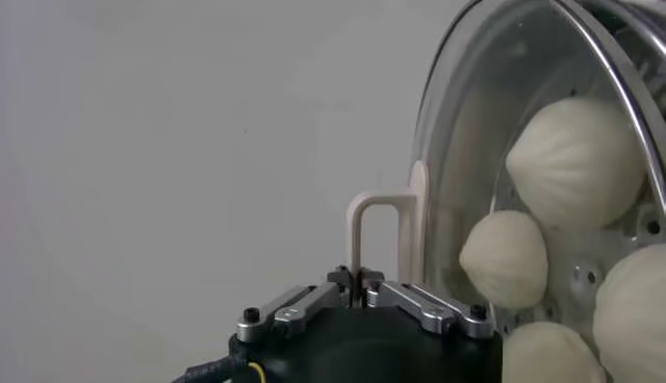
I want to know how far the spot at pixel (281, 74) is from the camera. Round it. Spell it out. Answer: fifty-three centimetres
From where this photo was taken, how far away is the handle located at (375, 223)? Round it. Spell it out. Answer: fifty-four centimetres
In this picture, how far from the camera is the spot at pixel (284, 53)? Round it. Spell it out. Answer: fifty-three centimetres
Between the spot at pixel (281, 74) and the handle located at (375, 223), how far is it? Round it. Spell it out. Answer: twenty-eight centimetres
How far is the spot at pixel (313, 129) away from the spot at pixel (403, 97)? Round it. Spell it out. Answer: fifteen centimetres
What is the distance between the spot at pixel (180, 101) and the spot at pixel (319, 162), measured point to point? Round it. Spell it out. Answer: twenty-three centimetres
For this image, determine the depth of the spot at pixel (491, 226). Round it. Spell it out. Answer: twenty-seven centimetres
